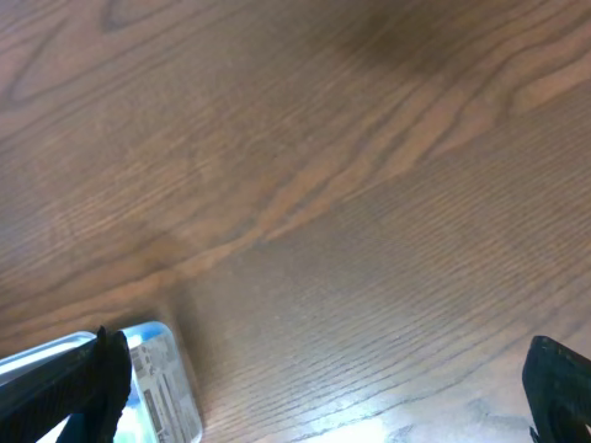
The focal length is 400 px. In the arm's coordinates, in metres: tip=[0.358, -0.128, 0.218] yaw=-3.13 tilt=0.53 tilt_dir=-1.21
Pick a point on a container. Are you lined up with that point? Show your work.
Container: at (164, 375)
Where the gripper would land: (383, 282)
Offset right in the image ≈ -0.175 m
Offset up in the image ≈ -0.078 m
Image right, in the arm's axes = (cos(yaw), sin(yaw)) = (cos(-3.13), sin(-3.13)) = (-1.000, -0.012)
Image up, in the arm's axes = (-sin(yaw), cos(yaw)) = (0.012, -1.000)
Move = offset right · image right + offset up · image up = -0.175 · (-1.000, -0.012) + (-0.078) · (0.012, -1.000) = (0.174, 0.080) m
Target = tip + move = (0.358, -0.128) + (0.174, 0.080) = (0.532, -0.048) m
Distance to move = √(0.174² + 0.080²) = 0.192 m
Lined up (within 0.02 m)? 0.192 ≥ 0.02, so no
